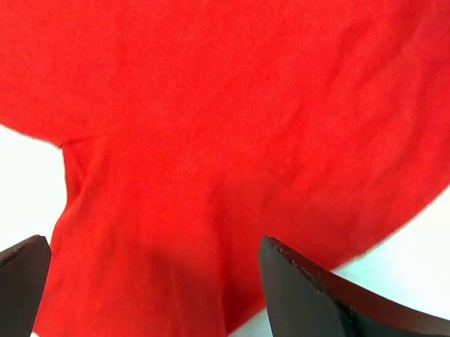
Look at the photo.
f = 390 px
the red cloth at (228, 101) separation from fingertips: 0.111 m
